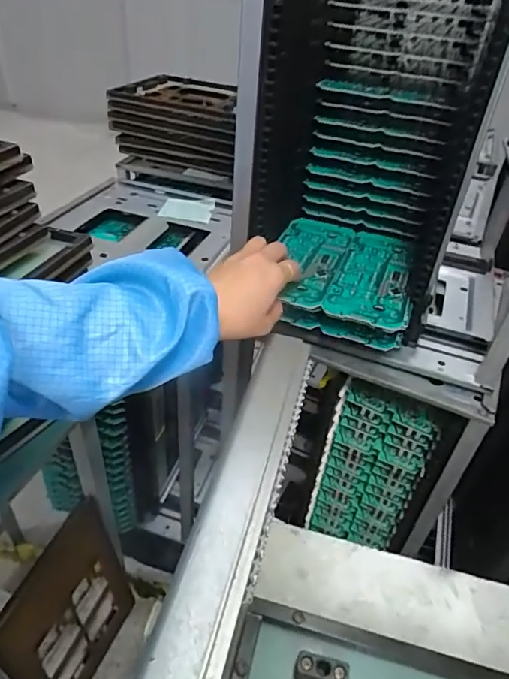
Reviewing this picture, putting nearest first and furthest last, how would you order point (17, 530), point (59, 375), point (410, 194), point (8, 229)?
point (59, 375) → point (8, 229) → point (410, 194) → point (17, 530)

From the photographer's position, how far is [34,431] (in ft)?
1.932

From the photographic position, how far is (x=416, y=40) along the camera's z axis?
0.556m

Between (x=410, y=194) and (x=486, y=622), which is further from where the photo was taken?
(x=410, y=194)

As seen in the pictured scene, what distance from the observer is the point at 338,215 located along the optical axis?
678 millimetres

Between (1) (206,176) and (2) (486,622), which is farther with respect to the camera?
(1) (206,176)

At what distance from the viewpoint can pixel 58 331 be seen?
0.343 metres

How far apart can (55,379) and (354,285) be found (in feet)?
1.095

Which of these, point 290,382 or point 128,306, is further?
point 290,382

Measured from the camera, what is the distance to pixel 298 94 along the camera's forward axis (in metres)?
0.601

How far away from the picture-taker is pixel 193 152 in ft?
3.336

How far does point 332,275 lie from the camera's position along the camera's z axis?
22.03 inches

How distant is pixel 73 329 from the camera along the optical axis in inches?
13.80

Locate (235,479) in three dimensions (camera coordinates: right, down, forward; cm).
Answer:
(-1.5, 11.0, 38.6)

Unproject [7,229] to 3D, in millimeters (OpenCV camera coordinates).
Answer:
(-239, -106, 475)

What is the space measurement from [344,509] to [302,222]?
0.433 meters

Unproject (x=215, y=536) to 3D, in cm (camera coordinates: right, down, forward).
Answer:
(-2.8, 13.9, 34.6)

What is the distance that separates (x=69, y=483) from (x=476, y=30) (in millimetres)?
905

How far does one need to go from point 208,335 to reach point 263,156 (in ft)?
0.683

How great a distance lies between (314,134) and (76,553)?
0.729m

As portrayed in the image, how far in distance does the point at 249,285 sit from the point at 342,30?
13.30 inches

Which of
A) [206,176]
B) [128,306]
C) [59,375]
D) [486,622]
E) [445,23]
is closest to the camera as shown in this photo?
[59,375]

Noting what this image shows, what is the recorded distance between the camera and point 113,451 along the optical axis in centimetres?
81.3
